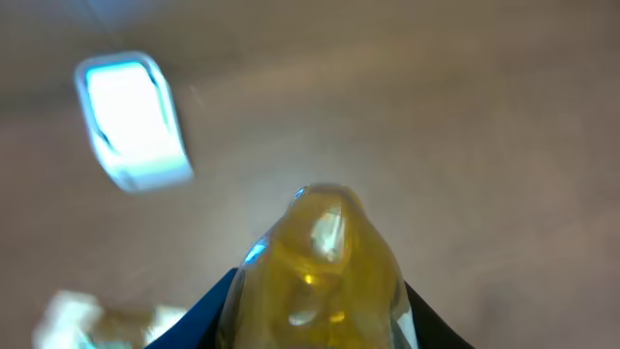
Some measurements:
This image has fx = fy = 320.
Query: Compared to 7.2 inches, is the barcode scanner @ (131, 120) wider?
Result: no
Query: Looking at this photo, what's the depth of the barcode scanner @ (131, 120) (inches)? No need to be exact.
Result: 14 inches
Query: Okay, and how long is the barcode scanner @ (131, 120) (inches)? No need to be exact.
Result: 6 inches
